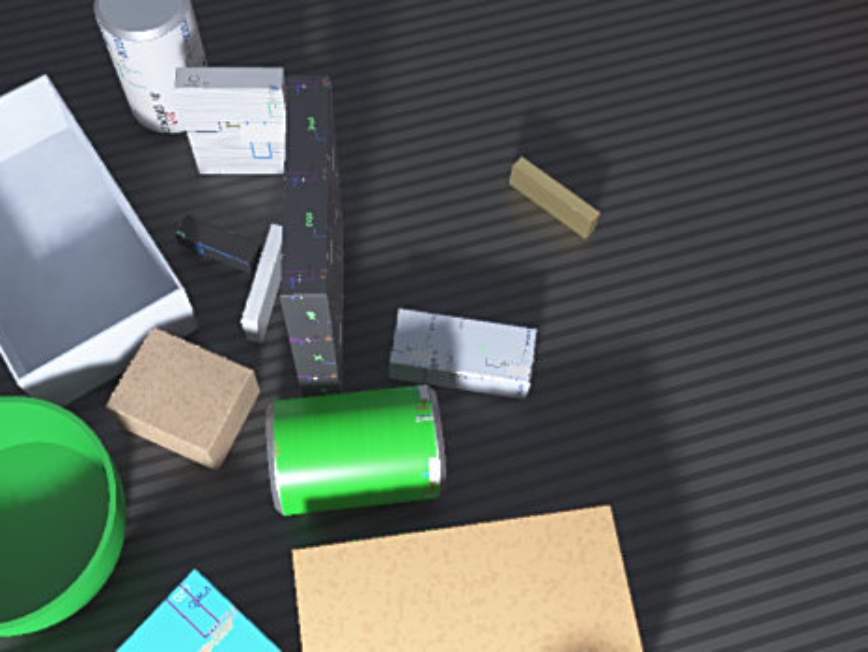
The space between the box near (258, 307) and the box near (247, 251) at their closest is 0.3 inches.
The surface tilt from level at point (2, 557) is 0 deg.
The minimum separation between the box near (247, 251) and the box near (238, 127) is 1.8 inches.
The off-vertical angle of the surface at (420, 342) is 90 deg.
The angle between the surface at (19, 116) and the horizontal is 90 deg.
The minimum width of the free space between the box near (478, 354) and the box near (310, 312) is 1.3 inches.
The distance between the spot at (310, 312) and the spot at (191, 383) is 6.0 inches.
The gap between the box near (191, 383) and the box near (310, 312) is 1.3 inches.
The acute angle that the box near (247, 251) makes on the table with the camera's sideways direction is 23 deg.
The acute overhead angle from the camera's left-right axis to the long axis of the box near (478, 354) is 9 deg.
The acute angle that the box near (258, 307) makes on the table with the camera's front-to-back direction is 7 deg.
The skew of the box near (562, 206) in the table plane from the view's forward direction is 55 deg.
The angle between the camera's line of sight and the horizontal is 67 deg.
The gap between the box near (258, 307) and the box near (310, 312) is 0.6 inches.
